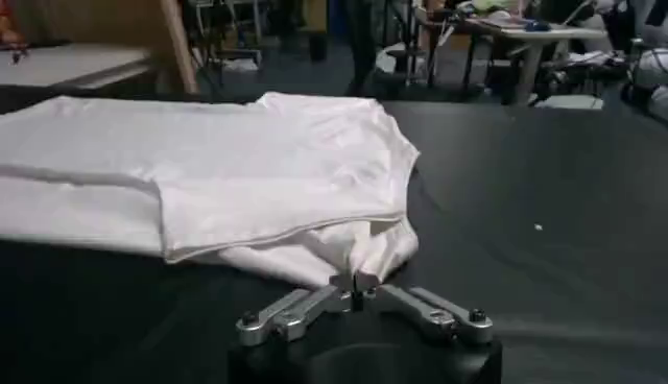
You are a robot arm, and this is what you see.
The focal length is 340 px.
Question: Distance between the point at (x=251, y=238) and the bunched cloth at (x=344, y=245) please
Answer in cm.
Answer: about 7.2 cm

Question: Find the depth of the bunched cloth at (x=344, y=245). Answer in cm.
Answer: about 22.9 cm

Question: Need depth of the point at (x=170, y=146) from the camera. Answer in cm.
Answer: about 42.3 cm

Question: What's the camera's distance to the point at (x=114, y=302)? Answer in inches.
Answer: about 8.6 in

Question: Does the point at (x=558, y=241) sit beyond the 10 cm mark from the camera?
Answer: yes

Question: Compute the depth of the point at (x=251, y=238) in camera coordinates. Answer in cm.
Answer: about 25.0 cm

